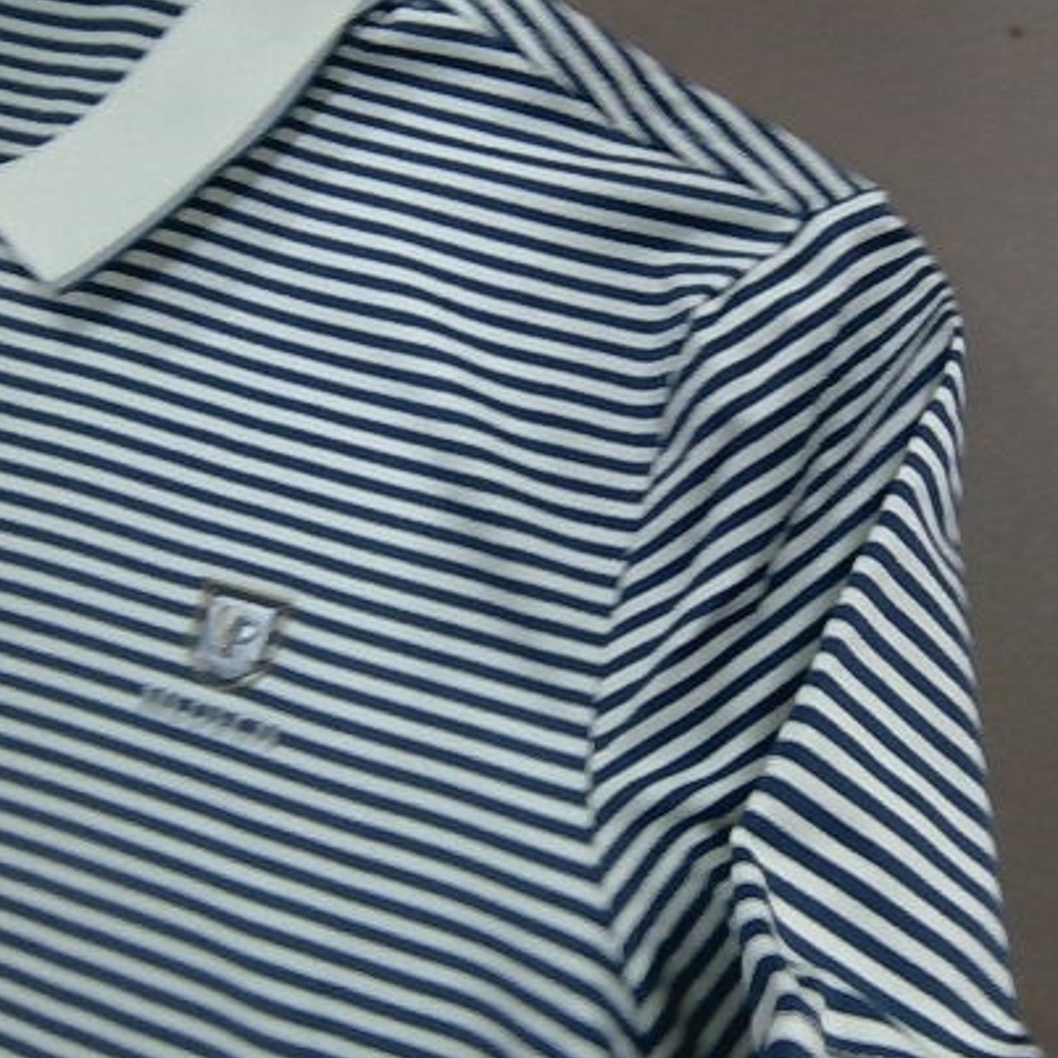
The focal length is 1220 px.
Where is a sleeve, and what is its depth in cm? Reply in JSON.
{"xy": [788, 764], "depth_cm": 19.4}
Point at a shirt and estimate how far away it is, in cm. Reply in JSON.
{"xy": [401, 711], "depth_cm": 24.1}
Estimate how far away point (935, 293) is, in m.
0.24
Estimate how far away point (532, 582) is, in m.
0.24
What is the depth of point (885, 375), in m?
0.24
